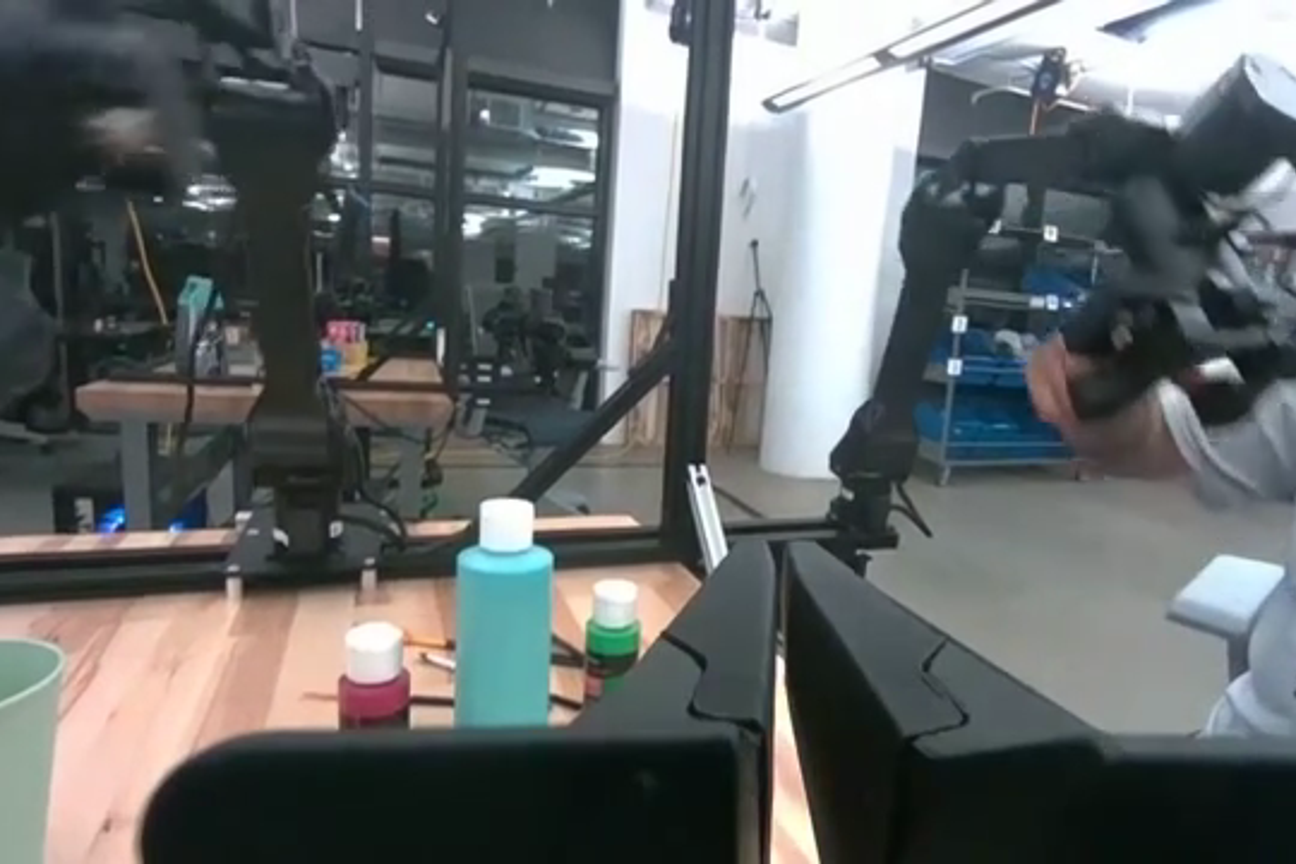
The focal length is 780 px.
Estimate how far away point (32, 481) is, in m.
3.301
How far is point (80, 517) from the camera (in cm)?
213.9
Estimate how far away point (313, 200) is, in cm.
61.4
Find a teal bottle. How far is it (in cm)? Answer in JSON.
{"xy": [505, 591], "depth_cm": 39.4}
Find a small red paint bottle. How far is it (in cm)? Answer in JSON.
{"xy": [375, 682], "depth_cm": 38.5}
